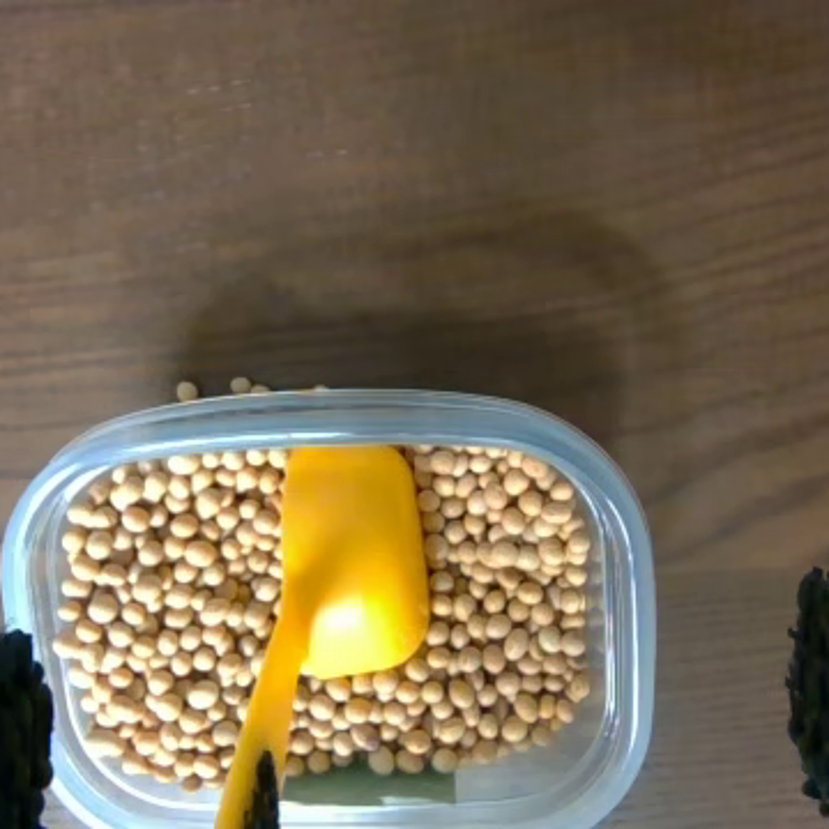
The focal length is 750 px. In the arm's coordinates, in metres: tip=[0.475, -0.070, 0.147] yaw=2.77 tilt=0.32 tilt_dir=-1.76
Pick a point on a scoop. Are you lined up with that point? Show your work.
Scoop: pixel (355, 576)
Spot straight below the gripper: (415, 499)
Gap right in the image ≈ -0.013 m
Gap up in the image ≈ -0.016 m
Image right, in the arm's axes = (cos(yaw), sin(yaw)) = (cos(2.77), sin(2.77)) = (-0.932, 0.363)
Image up, in the arm's axes = (-sin(yaw), cos(yaw)) = (-0.363, -0.932)
Move = gap right × image right + gap up × image up = -0.013 × (-0.932, 0.363) + (-0.016) × (-0.363, -0.932) = (0.018, 0.010) m
New position = tip + move = (0.475, -0.070) + (0.018, 0.010) = (0.493, -0.060) m
Distance to move = √(0.018² + 0.010²) = 0.021 m
Lined up (within 0.02 m)? 0.021 ≥ 0.02, so no
